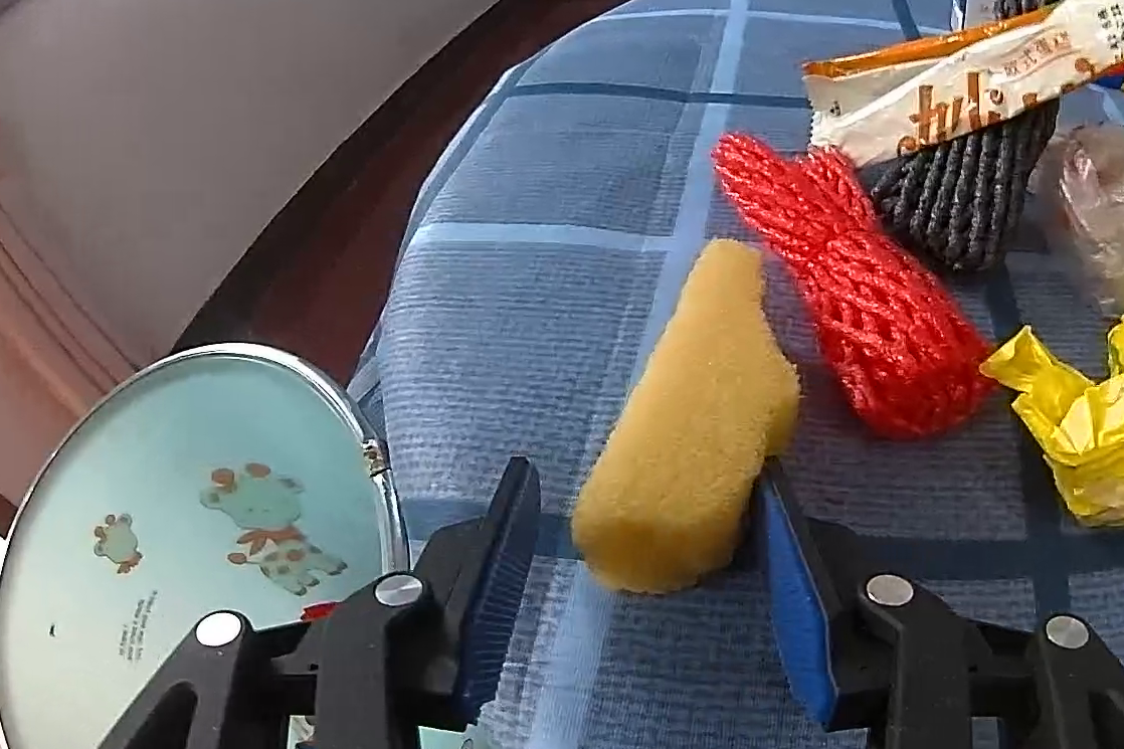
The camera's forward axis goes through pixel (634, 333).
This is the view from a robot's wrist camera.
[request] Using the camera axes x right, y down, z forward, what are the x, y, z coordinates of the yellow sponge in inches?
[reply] 0.6, 0.6, 4.7
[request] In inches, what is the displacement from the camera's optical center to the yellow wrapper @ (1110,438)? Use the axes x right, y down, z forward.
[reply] 3.8, 1.0, 3.9
